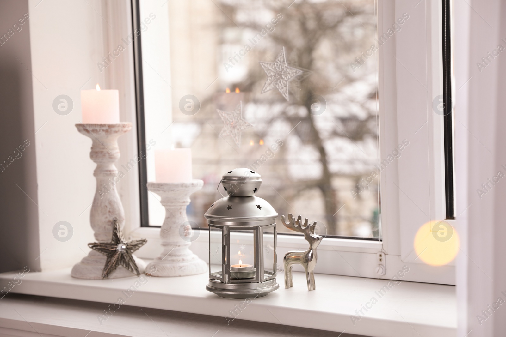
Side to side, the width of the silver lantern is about 0.10 m.
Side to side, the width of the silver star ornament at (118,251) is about 0.10 m.
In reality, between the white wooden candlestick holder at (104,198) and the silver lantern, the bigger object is the white wooden candlestick holder.
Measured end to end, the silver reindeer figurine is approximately 0.12 m.
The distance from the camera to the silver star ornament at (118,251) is 1.27 m.
